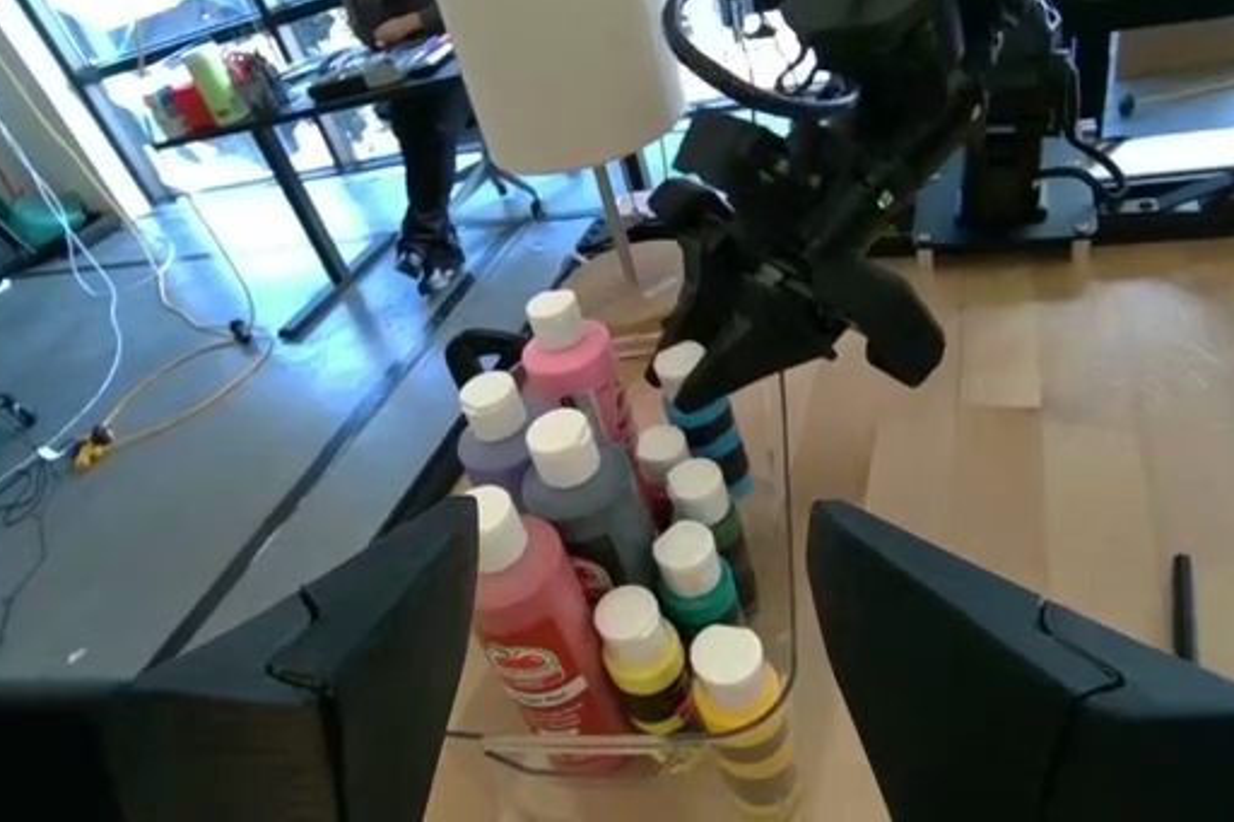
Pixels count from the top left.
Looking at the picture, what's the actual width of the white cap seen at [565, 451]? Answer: 2.6cm
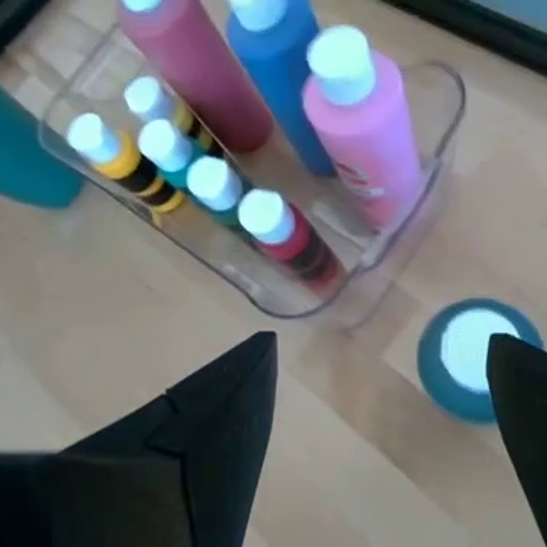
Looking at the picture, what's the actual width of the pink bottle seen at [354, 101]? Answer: 4.5cm
